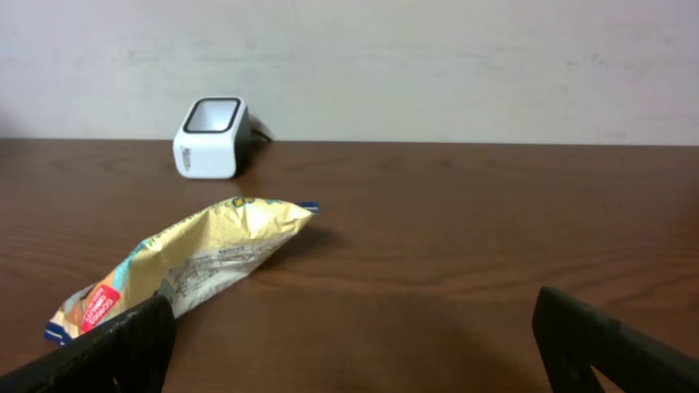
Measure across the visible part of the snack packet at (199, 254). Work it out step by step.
True size ≈ 20.9 cm
Opposite edges: (56, 341), (287, 202)
Size in pixels = sqrt((287 - 56)^2 + (341 - 202)^2) = 270 px
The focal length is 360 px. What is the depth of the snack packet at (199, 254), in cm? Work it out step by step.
Distance from the camera = focal length * true size / size in pixels = 360 * 20.9 / 270 = 27.9 cm
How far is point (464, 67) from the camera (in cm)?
54.0
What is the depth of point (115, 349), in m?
0.071
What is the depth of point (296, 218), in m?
0.303
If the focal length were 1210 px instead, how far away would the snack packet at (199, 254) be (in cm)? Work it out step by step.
Distance from the camera = focal length * true size / size in pixels = 1210 * 20.9 / 270 = 93.7 cm
